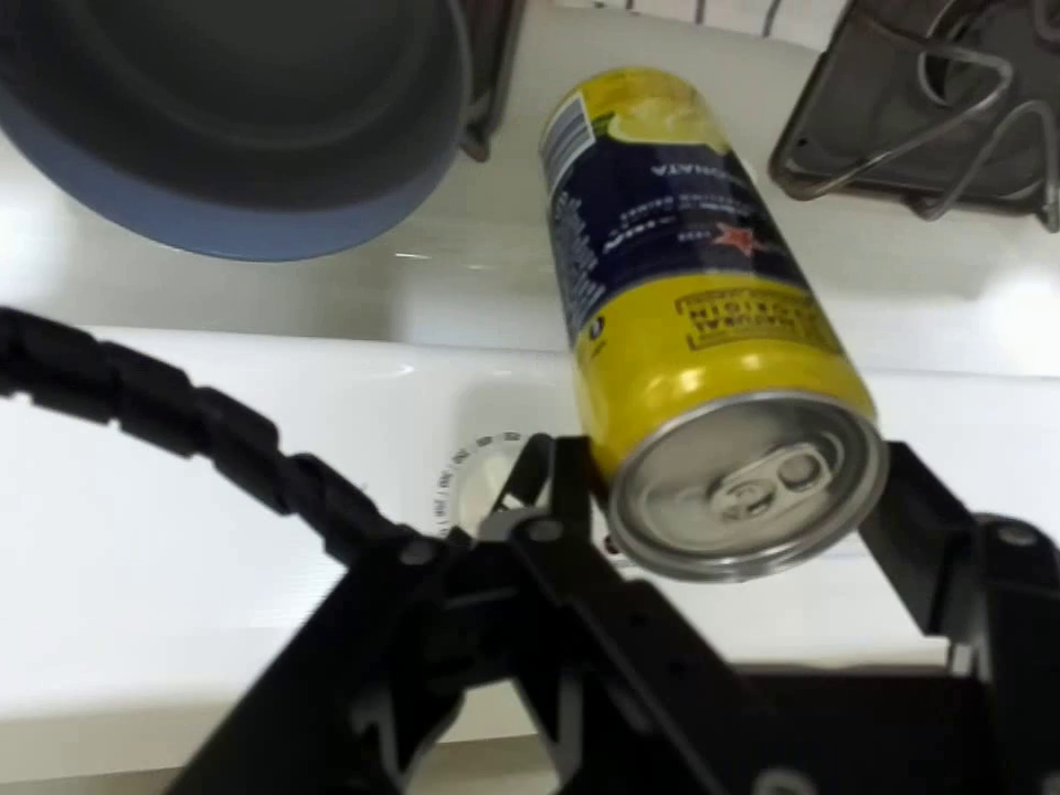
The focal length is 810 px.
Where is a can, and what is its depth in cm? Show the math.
Pixel: (684, 236)
Edges: (573, 351), (811, 292)
Size in pixels = √((811 − 573)² + (351 − 292)²) = 245 px
True size ≈ 4.9 cm
Distance = focal length × true size ÷ size in pixels = 810 × 4.9 ÷ 245 = 16.2 cm
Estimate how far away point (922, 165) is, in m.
0.510
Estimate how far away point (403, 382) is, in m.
0.370
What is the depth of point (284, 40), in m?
0.365
